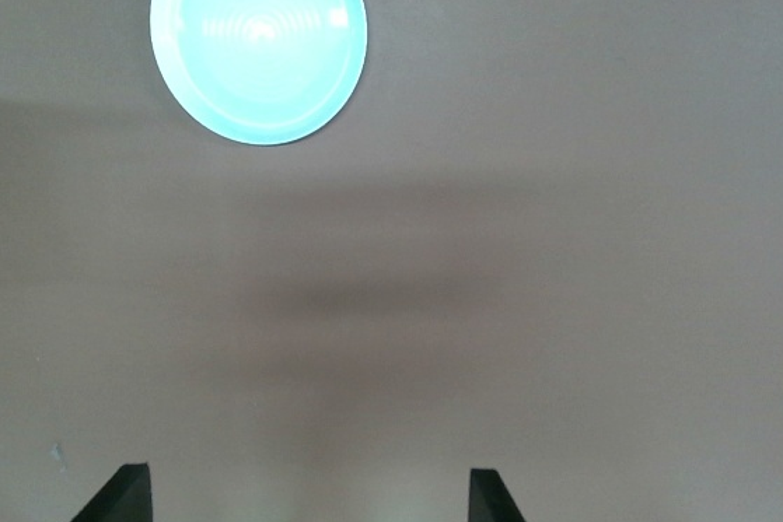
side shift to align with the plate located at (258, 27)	2.7 inches left.
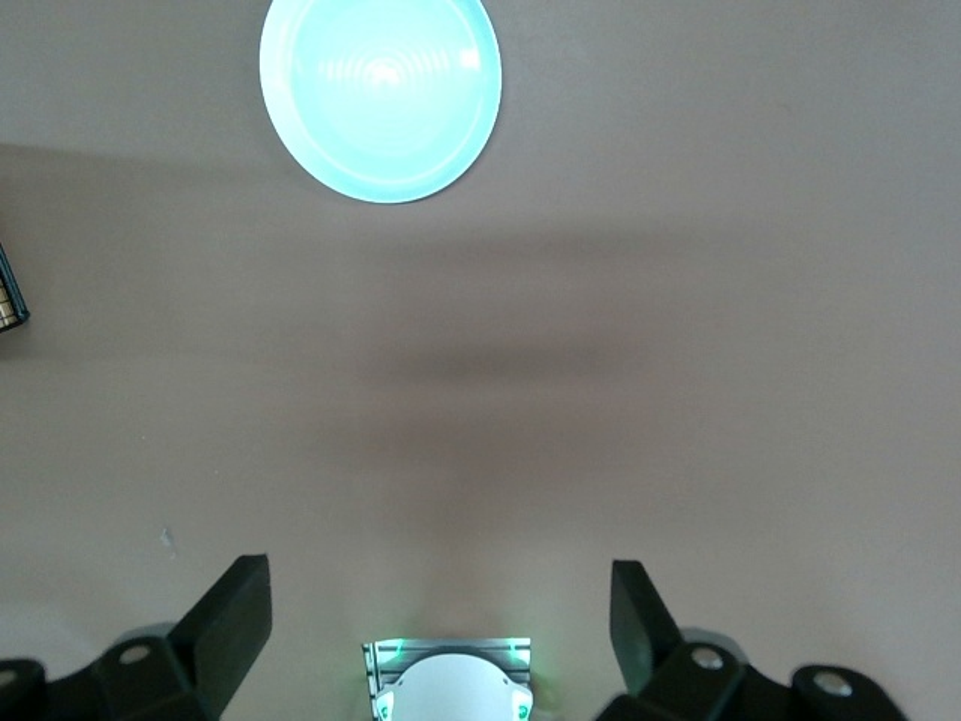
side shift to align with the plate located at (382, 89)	2.7 inches left.
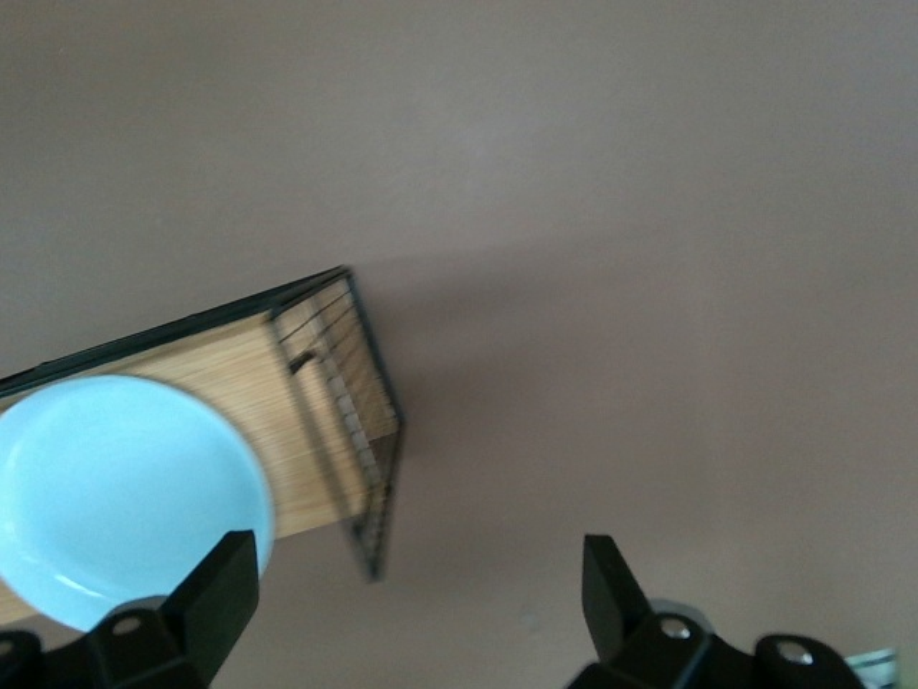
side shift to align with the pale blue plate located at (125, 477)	8.3 inches left.
